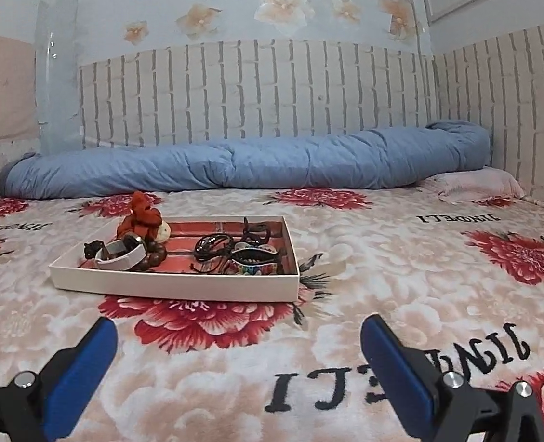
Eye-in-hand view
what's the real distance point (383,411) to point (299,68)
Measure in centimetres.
About 136.1 cm apart.
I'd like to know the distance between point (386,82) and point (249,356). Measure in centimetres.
Close to 143.7 cm.
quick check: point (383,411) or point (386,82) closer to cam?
Looks like point (383,411).
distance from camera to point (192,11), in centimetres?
112.0 cm from the camera.
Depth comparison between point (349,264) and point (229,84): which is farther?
The farther one is point (229,84).
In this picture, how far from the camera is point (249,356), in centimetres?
Estimated at 24.4 cm.
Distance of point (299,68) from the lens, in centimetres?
Maybe 124.4 cm.
